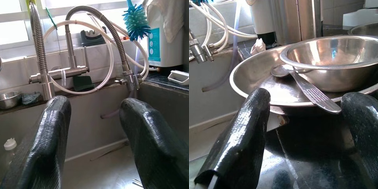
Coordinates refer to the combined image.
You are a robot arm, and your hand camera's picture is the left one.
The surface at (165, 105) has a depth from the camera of 45 cm.
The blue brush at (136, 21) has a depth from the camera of 41 cm.
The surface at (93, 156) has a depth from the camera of 56 cm.
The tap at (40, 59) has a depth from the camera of 29 cm.
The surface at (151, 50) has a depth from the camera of 56 cm.
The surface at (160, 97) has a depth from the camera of 46 cm.
